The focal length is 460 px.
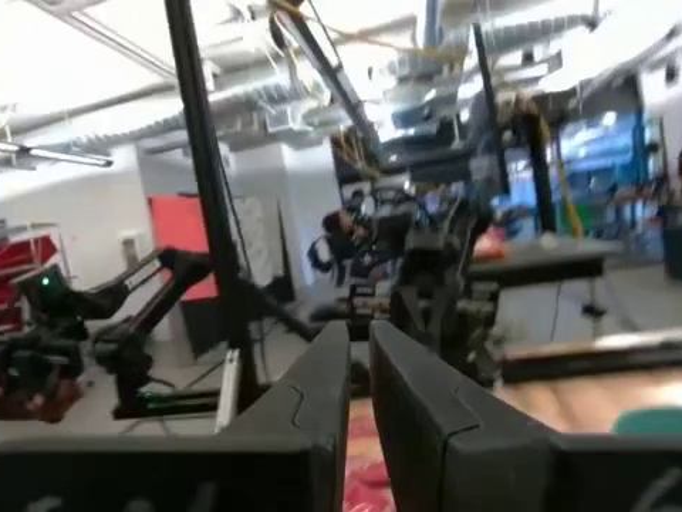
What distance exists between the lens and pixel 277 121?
5.360 metres

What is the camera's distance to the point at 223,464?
0.034 meters

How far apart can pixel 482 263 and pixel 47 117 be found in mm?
4992

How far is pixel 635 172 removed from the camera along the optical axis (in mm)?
4806

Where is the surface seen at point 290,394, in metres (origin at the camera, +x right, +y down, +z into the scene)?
(-0.008, 0.021, 0.069)

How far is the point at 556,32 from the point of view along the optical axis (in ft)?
14.921

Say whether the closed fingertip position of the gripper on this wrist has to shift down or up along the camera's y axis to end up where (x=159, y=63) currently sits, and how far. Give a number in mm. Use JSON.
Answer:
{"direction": "up", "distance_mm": 1763}

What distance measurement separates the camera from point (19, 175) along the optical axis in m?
4.674

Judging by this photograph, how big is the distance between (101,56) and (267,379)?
408.7 cm

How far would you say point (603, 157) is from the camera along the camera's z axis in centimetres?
489.0

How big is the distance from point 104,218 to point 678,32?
595.9 centimetres

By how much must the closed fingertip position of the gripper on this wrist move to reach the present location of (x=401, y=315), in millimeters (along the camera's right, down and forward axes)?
(67, 53, 453)

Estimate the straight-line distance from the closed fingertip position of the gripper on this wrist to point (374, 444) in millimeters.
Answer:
510

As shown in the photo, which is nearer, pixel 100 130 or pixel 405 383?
pixel 405 383

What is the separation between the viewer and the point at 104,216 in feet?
15.512

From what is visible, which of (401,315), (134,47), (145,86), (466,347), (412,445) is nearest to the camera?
(412,445)

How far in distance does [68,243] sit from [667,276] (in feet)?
19.919

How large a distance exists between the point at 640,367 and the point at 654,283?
4660 millimetres

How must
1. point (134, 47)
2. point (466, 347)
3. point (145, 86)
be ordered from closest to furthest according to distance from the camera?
point (466, 347) < point (134, 47) < point (145, 86)

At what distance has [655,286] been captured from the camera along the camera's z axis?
14.519ft

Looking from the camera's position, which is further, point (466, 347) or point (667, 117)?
point (667, 117)

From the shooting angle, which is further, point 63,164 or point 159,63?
point 63,164

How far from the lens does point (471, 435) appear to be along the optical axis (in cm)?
5.8

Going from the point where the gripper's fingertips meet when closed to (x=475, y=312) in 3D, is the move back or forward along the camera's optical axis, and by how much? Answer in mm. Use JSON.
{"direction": "forward", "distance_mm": 483}

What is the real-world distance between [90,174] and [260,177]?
5.989 feet

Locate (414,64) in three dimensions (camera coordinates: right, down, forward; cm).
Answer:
(73.8, -194.2, 470.8)

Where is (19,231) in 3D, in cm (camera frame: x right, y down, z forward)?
(-339.6, -26.1, 464.9)
